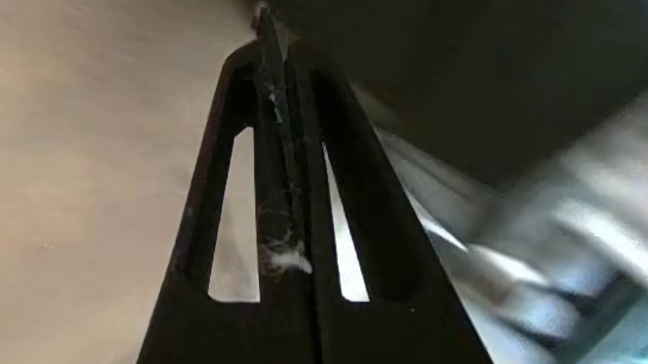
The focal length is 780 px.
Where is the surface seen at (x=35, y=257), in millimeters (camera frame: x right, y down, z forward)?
(-193, 51, 503)

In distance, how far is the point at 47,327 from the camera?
59.7cm

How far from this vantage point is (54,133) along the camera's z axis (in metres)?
0.424

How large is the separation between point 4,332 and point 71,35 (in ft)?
0.869

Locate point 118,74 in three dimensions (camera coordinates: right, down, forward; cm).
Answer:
(-12.2, -6.3, 44.4)

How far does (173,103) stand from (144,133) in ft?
0.095

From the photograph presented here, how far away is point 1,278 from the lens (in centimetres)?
48.4

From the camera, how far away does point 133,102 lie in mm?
479

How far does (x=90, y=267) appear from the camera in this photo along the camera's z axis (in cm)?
59.7

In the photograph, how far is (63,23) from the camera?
1.200ft

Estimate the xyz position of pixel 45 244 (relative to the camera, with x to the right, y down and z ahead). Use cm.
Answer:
(-18.6, 4.2, 50.4)

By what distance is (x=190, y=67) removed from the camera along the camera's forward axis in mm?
517

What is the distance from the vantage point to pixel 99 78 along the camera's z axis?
16.84 inches

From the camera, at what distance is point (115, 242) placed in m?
0.604
